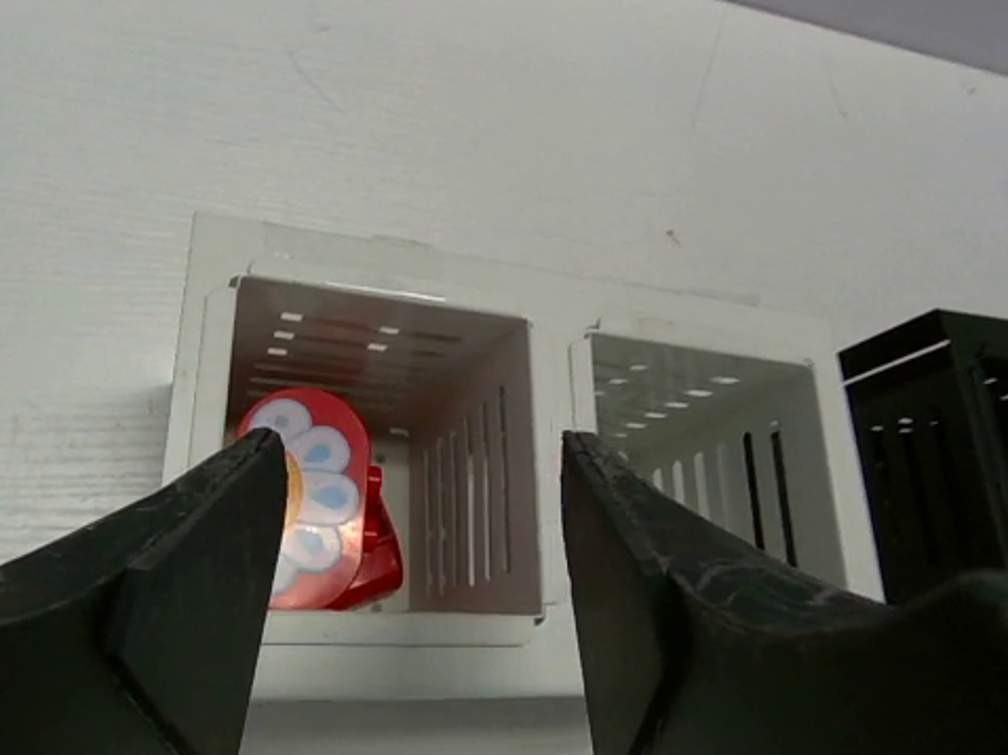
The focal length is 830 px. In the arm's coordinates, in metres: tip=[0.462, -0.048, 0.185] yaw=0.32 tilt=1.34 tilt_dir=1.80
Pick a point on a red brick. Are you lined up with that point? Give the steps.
Red brick: pixel (319, 528)
Where the gripper would land if lowered vertically: (317, 543)
Gap right in the image: about 0.000 m
Gap up in the image: about 0.004 m
Image right, in the arm's axes = (cos(yaw), sin(yaw)) = (cos(0.32), sin(0.32)) = (0.949, 0.315)
Image up, in the arm's axes = (-sin(yaw), cos(yaw)) = (-0.315, 0.949)
Move = gap right * image right + gap up * image up = 0.000 * (0.949, 0.315) + 0.004 * (-0.315, 0.949) = (-0.001, 0.004) m
Target = tip + move = (0.462, -0.048) + (-0.001, 0.004) = (0.461, -0.044) m
Length of the move = sqrt((-0.001)^2 + 0.004^2) = 0.004 m
Lined up (within 0.02 m)? 0.004 < 0.02, so yes
